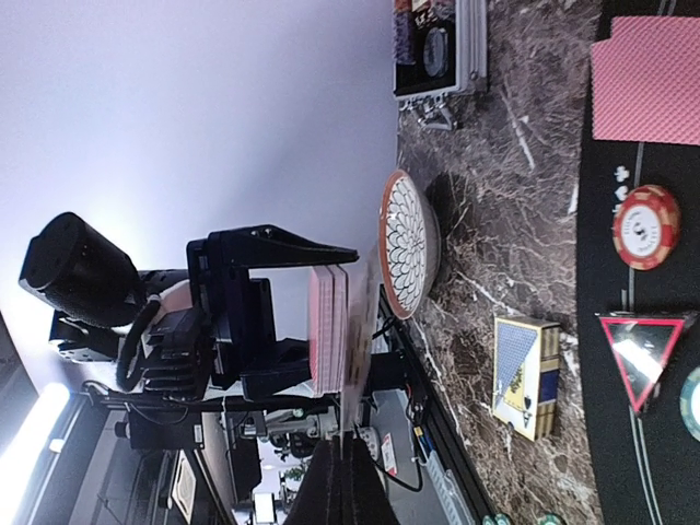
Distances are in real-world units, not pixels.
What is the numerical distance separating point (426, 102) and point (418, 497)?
58.7 cm

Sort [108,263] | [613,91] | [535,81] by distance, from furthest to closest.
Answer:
[535,81] > [108,263] > [613,91]

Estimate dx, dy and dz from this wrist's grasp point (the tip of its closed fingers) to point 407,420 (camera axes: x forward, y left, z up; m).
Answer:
(0.504, -0.115, -0.218)

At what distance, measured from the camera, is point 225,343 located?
0.756ft

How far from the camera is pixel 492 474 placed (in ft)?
1.06

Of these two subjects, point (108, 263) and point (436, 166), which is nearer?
point (108, 263)

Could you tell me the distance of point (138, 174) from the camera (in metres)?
0.60

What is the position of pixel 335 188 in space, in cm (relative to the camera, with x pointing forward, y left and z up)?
(66.6, 0.8, 13.4)

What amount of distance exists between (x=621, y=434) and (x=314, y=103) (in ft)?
2.02

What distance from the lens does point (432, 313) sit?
49.5 cm

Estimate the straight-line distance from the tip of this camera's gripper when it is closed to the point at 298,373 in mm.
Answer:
139

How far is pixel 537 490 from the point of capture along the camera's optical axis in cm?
24.6

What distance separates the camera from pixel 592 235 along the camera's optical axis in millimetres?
201

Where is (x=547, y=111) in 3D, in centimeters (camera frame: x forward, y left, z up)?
(23.2, -15.3, 11.2)

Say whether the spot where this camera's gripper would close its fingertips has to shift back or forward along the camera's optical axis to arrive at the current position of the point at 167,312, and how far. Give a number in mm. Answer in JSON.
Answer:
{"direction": "forward", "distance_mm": 92}

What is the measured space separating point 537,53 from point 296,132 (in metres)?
0.46

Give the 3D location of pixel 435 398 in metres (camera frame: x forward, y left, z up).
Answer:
(0.483, -0.132, -0.187)

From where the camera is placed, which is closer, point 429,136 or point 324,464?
point 324,464

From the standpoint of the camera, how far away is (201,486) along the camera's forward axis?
4.29 m

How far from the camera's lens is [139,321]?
0.16m

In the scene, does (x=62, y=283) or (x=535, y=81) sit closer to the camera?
(x=62, y=283)

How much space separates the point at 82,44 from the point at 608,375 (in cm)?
84.6

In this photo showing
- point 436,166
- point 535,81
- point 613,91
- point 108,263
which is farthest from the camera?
point 436,166

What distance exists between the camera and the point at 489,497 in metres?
0.32

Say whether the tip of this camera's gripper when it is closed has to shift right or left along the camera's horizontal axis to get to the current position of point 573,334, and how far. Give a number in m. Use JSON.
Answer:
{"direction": "right", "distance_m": 0.163}

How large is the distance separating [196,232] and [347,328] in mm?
554

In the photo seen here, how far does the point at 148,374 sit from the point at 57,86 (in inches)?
27.01
